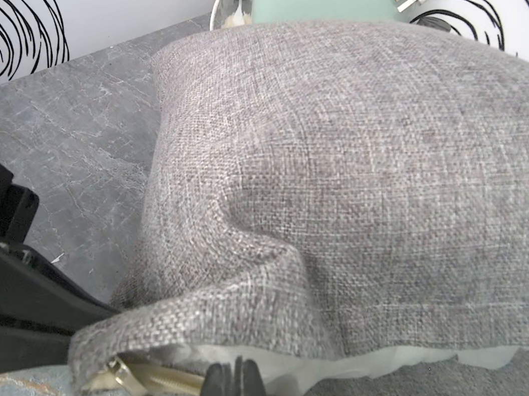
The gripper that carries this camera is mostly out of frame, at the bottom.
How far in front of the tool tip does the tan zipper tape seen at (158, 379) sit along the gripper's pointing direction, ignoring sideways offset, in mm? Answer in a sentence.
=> The fingertips would draw even with the tan zipper tape seen at (158, 379) after a forward move of 11 millimeters.
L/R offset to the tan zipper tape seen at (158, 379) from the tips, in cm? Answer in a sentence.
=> The off-center distance of the tan zipper tape seen at (158, 379) from the gripper centerline is 2.5 centimeters left.
